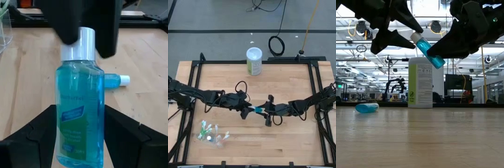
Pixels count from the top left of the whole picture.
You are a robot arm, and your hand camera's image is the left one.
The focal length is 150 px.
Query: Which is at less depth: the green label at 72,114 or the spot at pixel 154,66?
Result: the green label at 72,114
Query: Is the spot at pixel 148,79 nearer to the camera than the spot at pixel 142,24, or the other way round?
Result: the spot at pixel 148,79
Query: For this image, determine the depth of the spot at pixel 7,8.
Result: about 41 centimeters
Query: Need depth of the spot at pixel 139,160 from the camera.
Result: about 6 centimeters
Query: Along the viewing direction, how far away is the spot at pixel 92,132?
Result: about 9 centimeters
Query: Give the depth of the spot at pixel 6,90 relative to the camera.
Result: about 27 centimeters
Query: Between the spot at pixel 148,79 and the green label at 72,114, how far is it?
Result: about 32 centimeters
